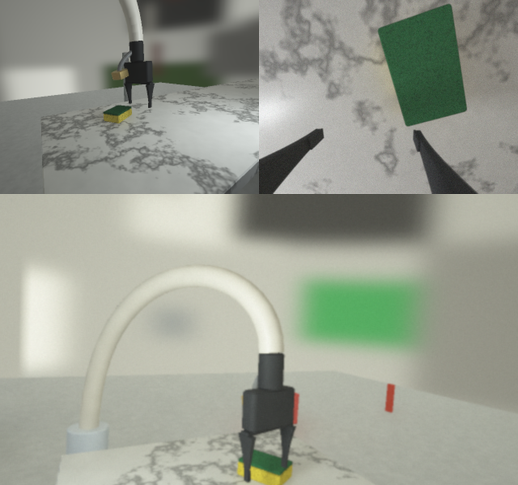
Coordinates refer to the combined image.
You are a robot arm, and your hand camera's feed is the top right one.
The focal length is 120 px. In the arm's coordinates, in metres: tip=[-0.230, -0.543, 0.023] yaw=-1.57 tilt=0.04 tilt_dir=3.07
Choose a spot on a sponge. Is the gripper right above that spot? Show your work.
Sponge: pixel (425, 65)
Going straight down, the gripper lands at: (374, 115)
Offset right in the picture ≈ 0.048 m
Offset up in the picture ≈ 0.060 m
Picture right, in the arm's axes = (cos(yaw), sin(yaw)) = (cos(-1.57), sin(-1.57)) = (0.001, -1.000)
Picture up, in the arm's axes = (-sin(yaw), cos(yaw)) = (1.000, 0.001)
Move = offset right × picture right + offset up × picture up = 0.048 × (0.001, -1.000) + 0.060 × (1.000, 0.001) = (0.060, -0.048) m
Target = tip + move = (-0.230, -0.543) + (0.060, -0.048) = (-0.170, -0.591) m
Distance to move = √(0.060² + (-0.048)²) = 0.077 m
Lined up (within 0.02 m)? 0.077 ≥ 0.02, so no
